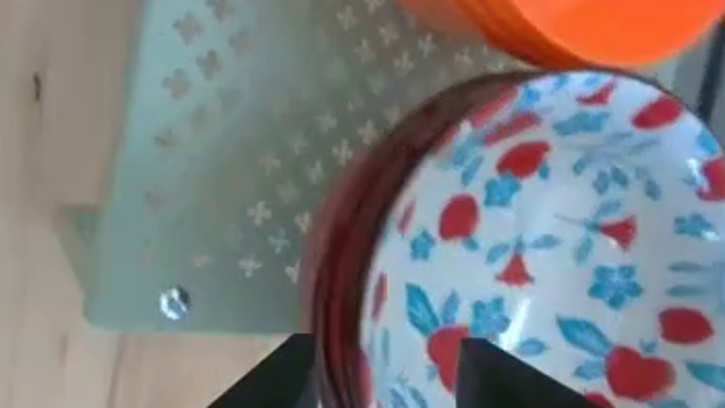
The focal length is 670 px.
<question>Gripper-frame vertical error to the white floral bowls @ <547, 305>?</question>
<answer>It's 3.6 centimeters down in the gripper's frame.</answer>
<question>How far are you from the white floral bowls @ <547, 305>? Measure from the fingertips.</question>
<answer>11.8 centimeters from the fingertips.</answer>
